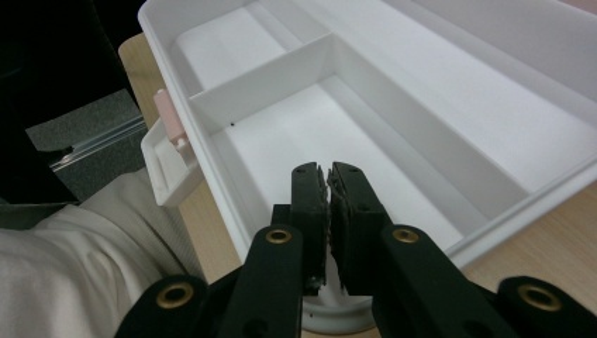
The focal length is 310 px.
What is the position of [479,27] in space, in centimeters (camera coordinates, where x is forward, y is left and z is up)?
(15.6, -9.3, 7.3)

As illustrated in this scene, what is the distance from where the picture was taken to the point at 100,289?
246 mm

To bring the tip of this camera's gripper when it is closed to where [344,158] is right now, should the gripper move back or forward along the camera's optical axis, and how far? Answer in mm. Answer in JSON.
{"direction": "forward", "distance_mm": 19}

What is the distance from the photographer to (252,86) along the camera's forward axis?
14.5 centimetres

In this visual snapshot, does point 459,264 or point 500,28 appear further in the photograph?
point 500,28

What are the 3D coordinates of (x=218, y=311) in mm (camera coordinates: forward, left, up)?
(61, 16, -29)

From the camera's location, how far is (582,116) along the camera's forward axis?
4.85 inches

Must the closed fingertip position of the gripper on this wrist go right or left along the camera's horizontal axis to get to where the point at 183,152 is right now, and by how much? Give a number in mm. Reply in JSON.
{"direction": "left", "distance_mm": 56}

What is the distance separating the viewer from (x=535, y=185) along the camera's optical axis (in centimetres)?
11.0

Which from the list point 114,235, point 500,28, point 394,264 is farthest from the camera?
point 114,235

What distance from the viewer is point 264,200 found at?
0.364 feet

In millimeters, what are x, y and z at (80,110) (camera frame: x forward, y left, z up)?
(1325, 947, 254)

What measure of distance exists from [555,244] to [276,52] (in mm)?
213

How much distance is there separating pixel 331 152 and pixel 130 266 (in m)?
0.238

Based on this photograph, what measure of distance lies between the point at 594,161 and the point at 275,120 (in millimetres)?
117

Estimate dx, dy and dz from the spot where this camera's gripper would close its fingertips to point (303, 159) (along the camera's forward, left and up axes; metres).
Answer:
(0.021, 0.006, 0.010)

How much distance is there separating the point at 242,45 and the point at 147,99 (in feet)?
0.655

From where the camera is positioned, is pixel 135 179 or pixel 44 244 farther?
pixel 135 179

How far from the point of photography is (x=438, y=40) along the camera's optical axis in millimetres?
163

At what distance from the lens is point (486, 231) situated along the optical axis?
0.271 feet

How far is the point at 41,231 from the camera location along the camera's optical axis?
0.957ft

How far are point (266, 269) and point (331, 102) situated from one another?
108mm

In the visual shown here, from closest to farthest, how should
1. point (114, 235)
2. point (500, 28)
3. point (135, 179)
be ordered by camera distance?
1. point (500, 28)
2. point (114, 235)
3. point (135, 179)

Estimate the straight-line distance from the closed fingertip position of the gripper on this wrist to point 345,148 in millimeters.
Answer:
29

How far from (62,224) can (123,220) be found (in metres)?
0.055

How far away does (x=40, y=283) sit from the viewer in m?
0.225
